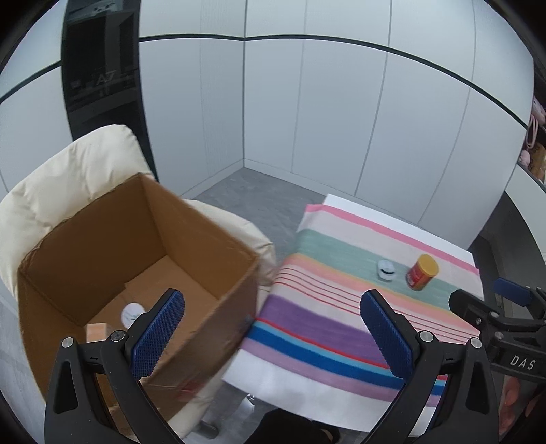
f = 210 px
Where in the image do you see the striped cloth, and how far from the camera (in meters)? x=324, y=327, 0.32 m
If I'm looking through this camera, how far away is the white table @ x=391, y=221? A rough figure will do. 0.53 m
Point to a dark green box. I can't answer that: there isn't a dark green box in the photo.
